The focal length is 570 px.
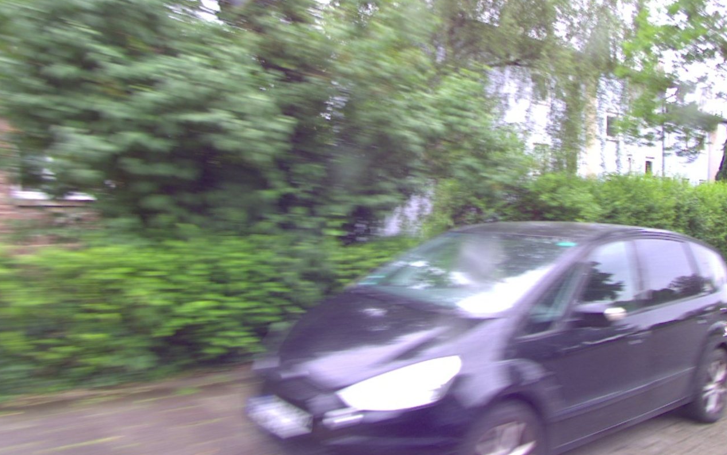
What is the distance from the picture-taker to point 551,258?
3564 millimetres

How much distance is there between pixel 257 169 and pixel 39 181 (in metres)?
2.23

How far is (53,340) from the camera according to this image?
514 centimetres

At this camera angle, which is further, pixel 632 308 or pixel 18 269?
pixel 18 269

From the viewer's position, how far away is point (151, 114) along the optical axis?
5.44 m

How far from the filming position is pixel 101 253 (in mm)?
5291

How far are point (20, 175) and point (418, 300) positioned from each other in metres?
4.65

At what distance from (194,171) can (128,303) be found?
164 cm

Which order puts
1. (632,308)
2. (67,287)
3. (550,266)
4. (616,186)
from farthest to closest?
1. (616,186)
2. (67,287)
3. (632,308)
4. (550,266)

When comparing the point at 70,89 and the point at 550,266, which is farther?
the point at 70,89

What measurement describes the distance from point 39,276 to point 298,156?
2962 millimetres

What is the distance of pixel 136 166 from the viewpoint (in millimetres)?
5432

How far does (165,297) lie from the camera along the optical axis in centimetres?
542

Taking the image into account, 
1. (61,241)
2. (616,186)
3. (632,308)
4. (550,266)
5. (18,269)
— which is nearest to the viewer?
(550,266)

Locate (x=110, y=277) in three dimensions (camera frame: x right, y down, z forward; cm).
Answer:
(-221, 42, 515)

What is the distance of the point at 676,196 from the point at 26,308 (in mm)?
14784

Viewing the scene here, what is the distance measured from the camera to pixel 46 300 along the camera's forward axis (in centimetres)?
524

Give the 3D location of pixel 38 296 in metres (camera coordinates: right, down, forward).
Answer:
(-2.81, 0.58, 5.13)

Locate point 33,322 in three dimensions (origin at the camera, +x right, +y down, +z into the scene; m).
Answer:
(-2.84, 0.79, 5.09)

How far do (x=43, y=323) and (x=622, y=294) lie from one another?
4805 mm

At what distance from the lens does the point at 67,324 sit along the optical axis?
5216mm

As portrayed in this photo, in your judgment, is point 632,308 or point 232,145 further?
point 232,145

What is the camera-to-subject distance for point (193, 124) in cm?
582
